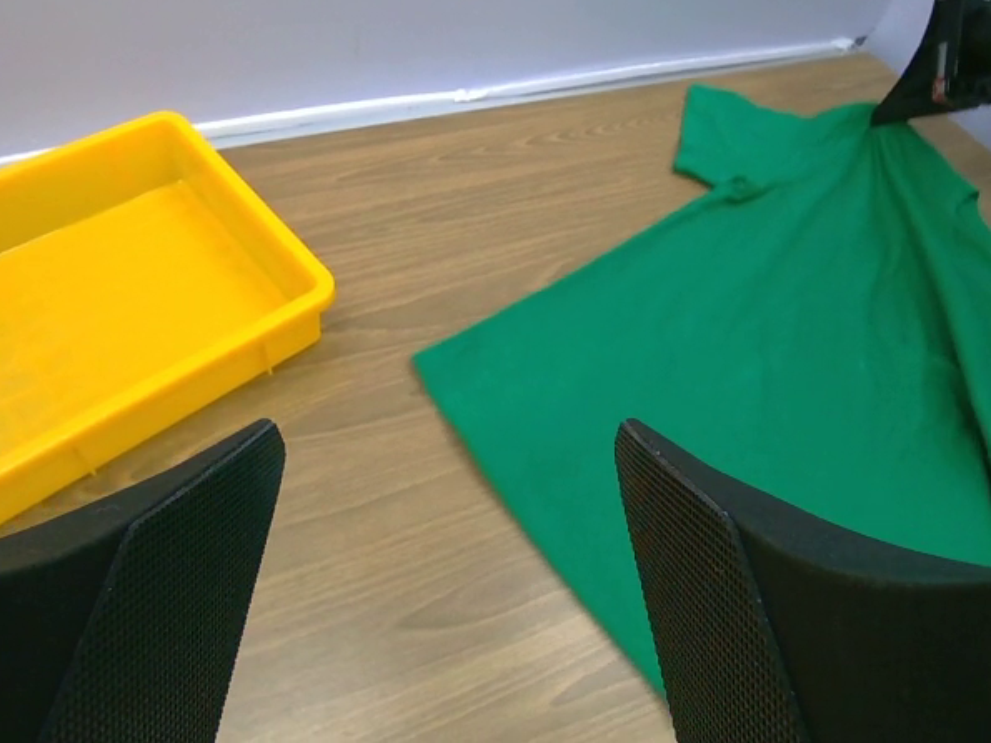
<question>remaining end effector advance to the yellow tray seen at (119,282)?</question>
<answer>Around 0.275 metres</answer>
<question>Please report the left/right offset of the yellow tray seen at (119,282) from the gripper.</question>
<answer>0.265 metres left</answer>
